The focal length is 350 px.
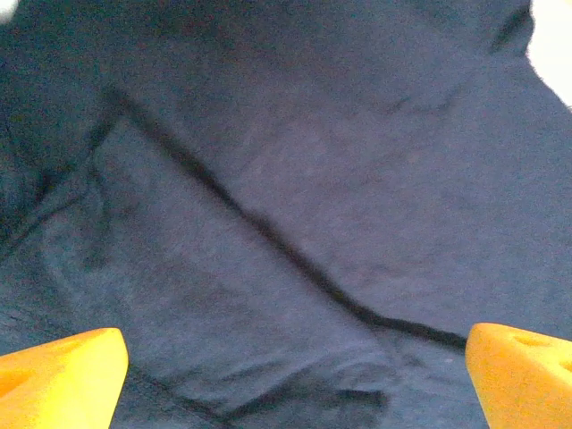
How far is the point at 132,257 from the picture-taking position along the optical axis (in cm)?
15.5

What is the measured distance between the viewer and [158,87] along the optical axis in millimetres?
154

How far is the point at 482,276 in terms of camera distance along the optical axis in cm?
25.5

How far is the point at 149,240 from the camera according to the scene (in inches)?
6.20

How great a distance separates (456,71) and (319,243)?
0.488 ft

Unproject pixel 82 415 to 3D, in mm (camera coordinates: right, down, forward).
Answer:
(-46, 44, 76)

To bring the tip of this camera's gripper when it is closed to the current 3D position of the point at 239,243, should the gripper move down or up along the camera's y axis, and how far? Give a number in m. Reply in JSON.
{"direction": "up", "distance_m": 0.020}

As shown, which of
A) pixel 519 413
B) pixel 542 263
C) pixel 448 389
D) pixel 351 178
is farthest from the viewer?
pixel 542 263

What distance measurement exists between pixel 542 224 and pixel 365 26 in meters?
0.218

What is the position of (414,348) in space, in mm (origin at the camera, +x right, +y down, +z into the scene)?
(84, 89, 232)

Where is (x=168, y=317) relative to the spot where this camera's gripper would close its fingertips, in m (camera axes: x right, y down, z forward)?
(-0.059, 0.014, 0.070)

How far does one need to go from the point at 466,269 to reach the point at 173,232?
0.662ft

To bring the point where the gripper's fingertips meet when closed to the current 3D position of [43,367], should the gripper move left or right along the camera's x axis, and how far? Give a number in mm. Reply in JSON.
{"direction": "left", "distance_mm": 52}

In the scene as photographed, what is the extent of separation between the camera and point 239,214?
17.4cm

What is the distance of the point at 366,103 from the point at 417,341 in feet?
0.522

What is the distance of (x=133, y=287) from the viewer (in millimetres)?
156

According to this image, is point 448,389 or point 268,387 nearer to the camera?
point 268,387

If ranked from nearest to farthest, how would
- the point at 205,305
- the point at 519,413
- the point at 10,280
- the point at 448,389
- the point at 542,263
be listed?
the point at 519,413, the point at 10,280, the point at 205,305, the point at 448,389, the point at 542,263

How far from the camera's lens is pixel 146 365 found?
6.33 inches

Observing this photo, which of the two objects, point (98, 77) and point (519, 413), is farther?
point (98, 77)

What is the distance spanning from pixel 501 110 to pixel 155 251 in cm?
25.2

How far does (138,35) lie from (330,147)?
0.106 metres

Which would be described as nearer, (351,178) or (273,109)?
(273,109)

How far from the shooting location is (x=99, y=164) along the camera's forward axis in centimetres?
14.6

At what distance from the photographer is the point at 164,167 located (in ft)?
0.517

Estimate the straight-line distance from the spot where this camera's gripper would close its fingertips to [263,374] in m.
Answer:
0.107

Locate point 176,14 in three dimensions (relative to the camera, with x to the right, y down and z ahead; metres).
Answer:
(-0.050, -0.090, 0.154)
